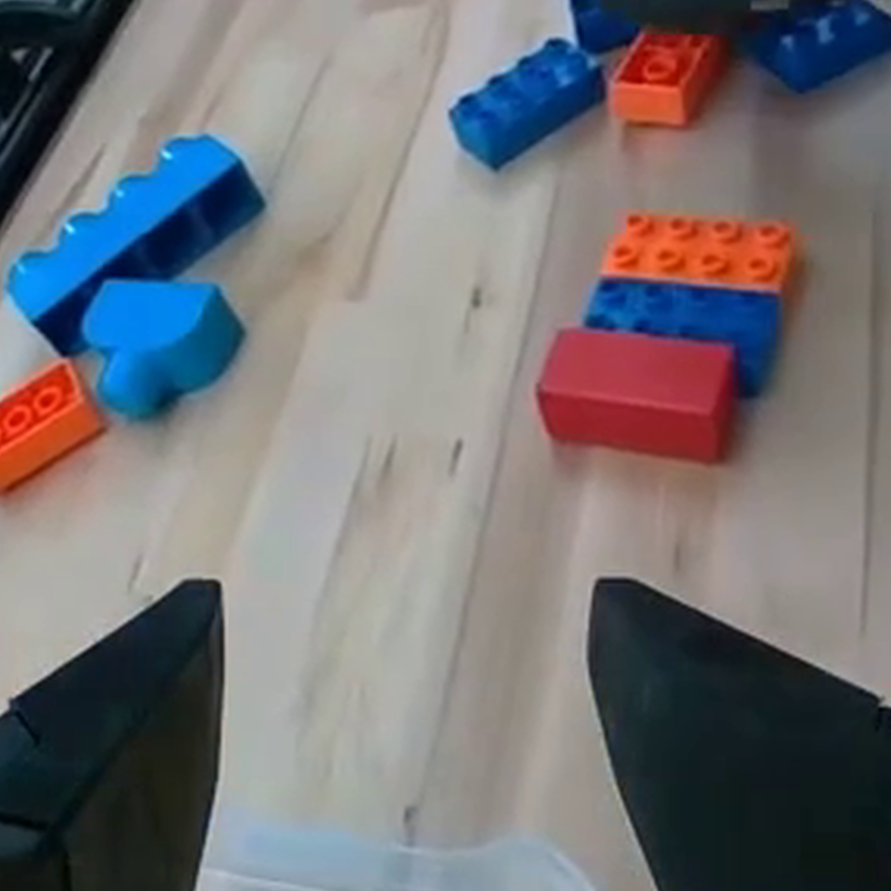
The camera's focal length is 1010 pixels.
1. Suppose this picture is shown in a mirrored, selfie-style preview. Does the blue block @ (182, 207) appear on the left or right side of the red block @ (637, 394)?
Options: right | left
right
2. A scanner reads this picture one horizontal line at a time, beginning with the top line. Which of the red block @ (637, 394) or the orange-red block @ (671, 247) does it reach first?
Options: the red block | the orange-red block
the orange-red block
3. For a person standing opposite the camera and facing it, which side of the blue block @ (182, 207) is the red block @ (637, 394) on from their point of view, left or right?
Options: right | left
left
4. For a person standing where the camera is and facing the same way, which hand, right or left, is nearer to the orange block @ (42, 419)?
Options: right | left
left
5. If this photo were rotated 180 degrees, would the orange block @ (42, 419) end up right of centre?
Options: yes | no
yes
